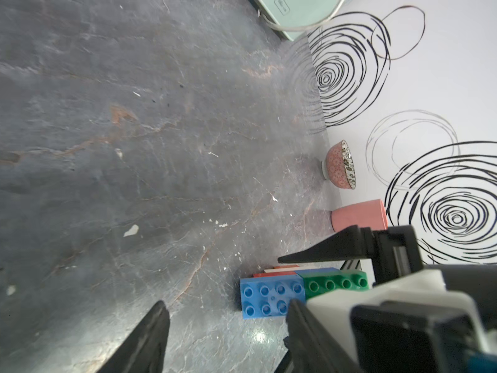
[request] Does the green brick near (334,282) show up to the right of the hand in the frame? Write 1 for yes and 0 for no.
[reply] 1
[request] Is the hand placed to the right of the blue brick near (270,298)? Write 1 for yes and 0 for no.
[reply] 0
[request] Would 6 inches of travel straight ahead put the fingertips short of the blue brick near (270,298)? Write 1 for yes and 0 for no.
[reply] 0
